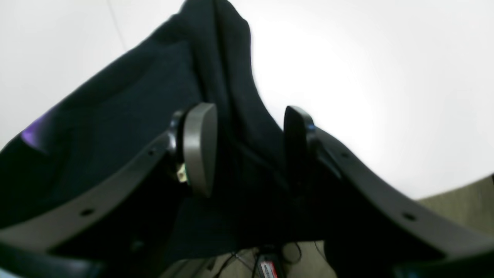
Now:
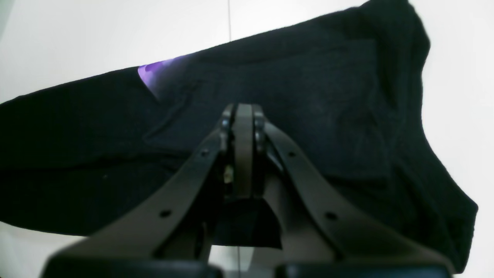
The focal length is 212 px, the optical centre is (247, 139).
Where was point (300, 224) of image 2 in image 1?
on the gripper
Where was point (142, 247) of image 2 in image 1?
on the gripper
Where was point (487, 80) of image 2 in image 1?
out of view
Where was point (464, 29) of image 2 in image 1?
out of view
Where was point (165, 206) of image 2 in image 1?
on the gripper
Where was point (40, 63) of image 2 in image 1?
out of view
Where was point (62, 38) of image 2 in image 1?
out of view
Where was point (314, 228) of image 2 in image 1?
on the gripper
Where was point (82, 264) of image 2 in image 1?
on the gripper
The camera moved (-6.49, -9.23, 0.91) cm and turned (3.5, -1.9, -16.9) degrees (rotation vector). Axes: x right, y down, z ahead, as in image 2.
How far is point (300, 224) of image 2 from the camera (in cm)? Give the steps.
Match in image 1: it moves with the camera, so can't triangulate
Estimated depth: about 6.7 cm
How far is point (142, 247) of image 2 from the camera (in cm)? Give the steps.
Match in image 1: it moves with the camera, so can't triangulate
Estimated depth: about 4.7 cm
